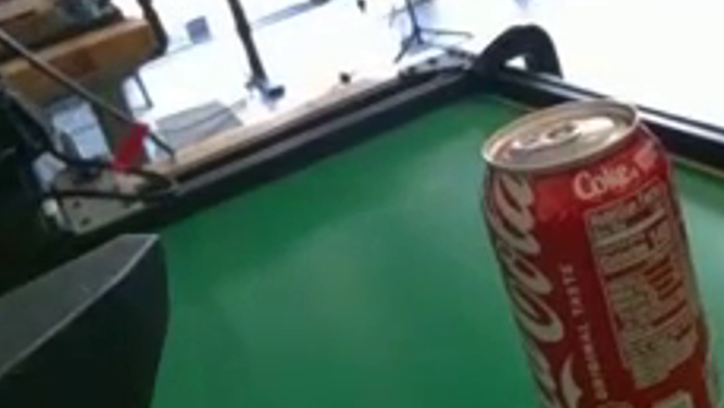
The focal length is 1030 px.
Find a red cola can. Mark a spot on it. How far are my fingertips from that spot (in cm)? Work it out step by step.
Where the fingertips would meet: pixel (554, 295), depth ~ 10.9 cm
Red cola can: pixel (602, 295), depth ~ 32.5 cm
Ahead = object depth - fingertip depth = 32.5 - 10.9 = 21.6 cm
Right of the fingertips ~ 3.6 cm
Down from the fingertips ~ 3.7 cm
Distance = sqrt(ahead**2 + right**2 + down**2) = sqrt(21.6**2 + 3.6**2 + 3.7**2) = 22.2 cm
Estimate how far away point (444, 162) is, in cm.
68.5
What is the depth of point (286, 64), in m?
3.835
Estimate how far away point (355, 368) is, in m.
0.475
